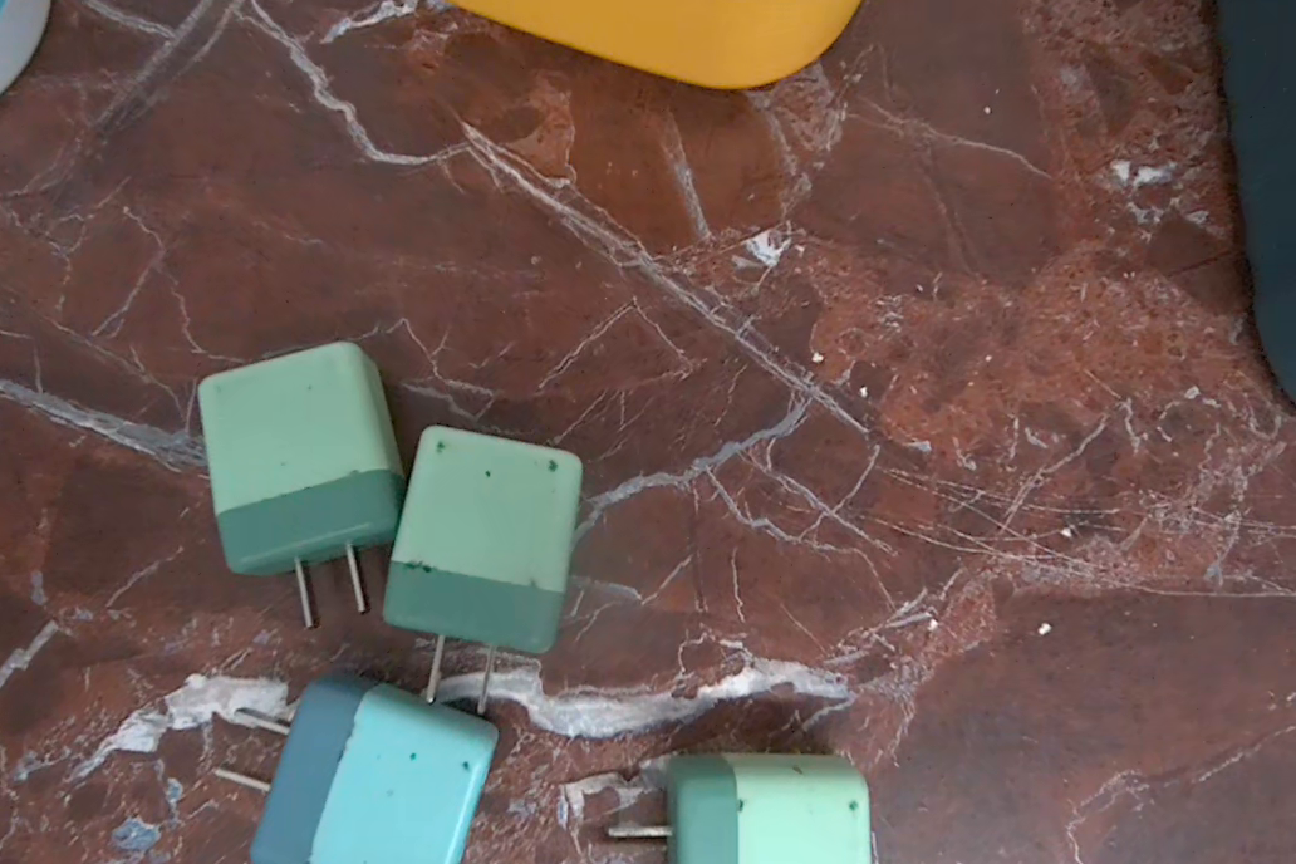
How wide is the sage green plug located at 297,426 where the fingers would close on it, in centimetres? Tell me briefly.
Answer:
4.3 cm, roughly.
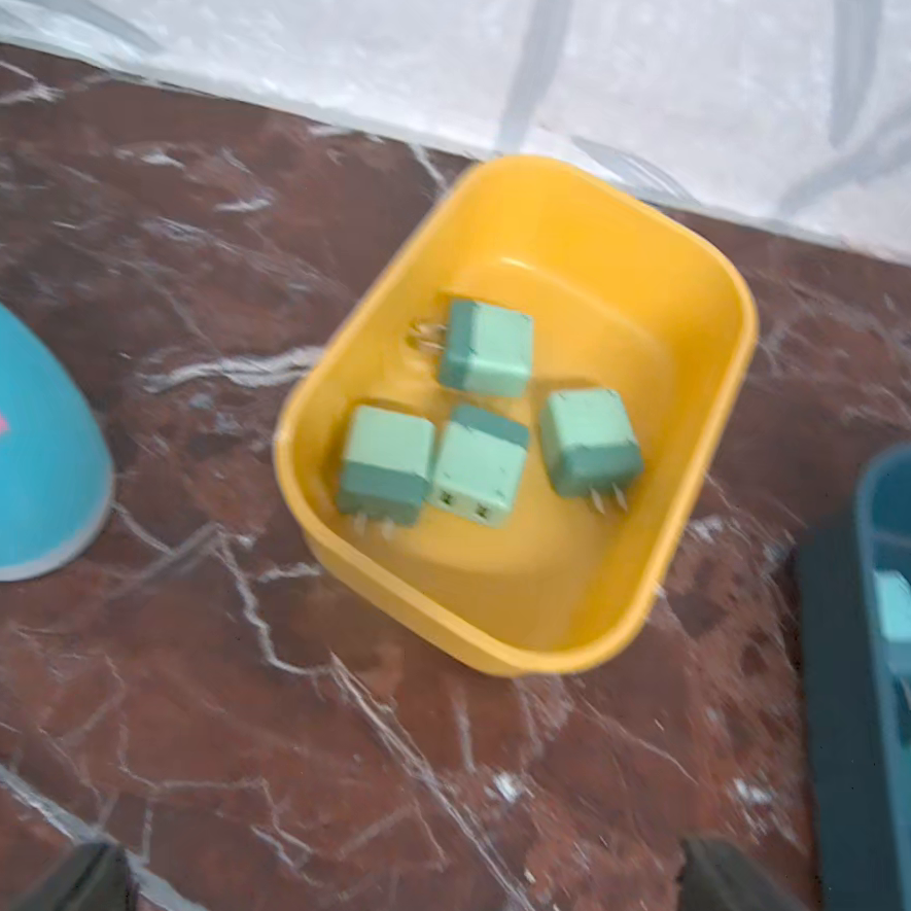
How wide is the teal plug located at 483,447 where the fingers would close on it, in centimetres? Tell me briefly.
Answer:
4.1 cm, roughly.
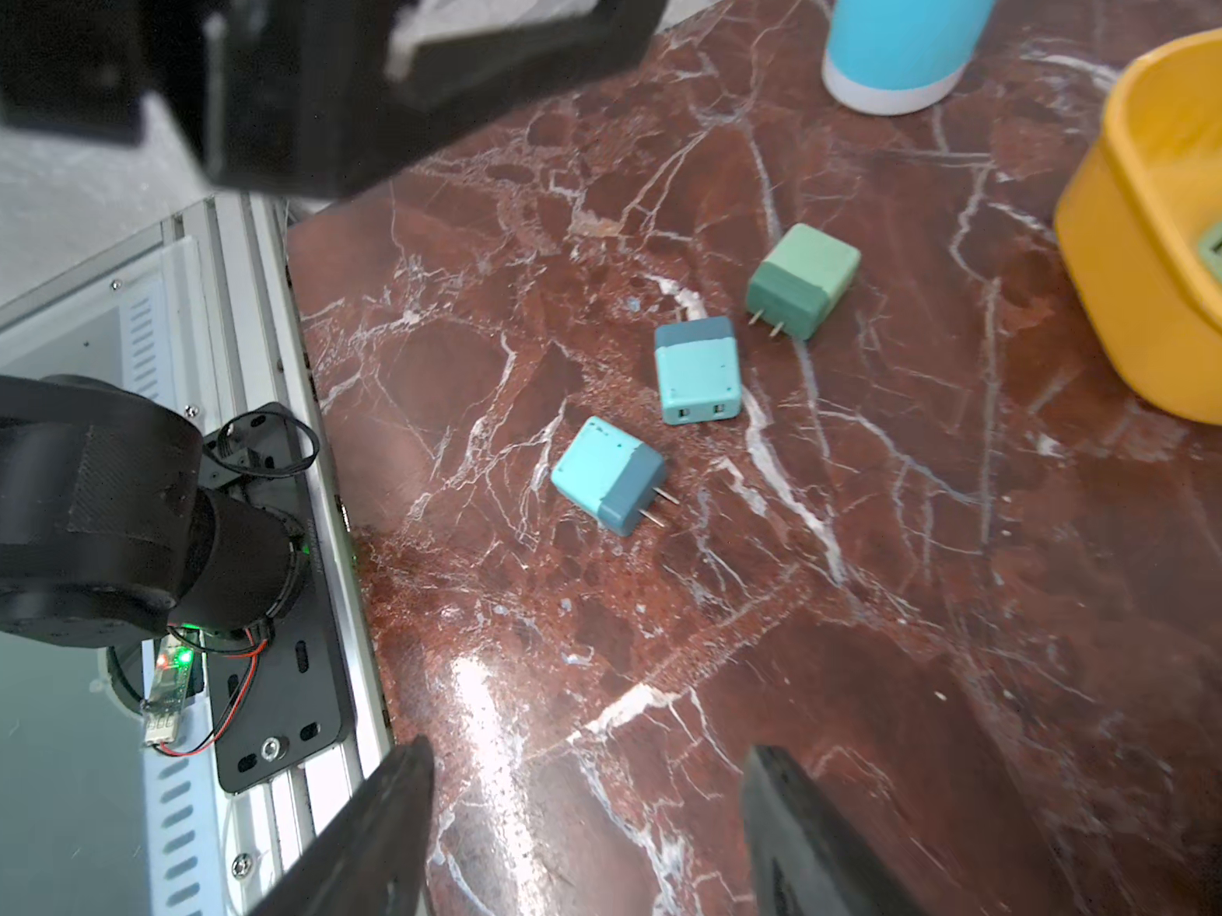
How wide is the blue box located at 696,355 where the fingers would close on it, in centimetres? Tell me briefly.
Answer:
4.1 cm, roughly.
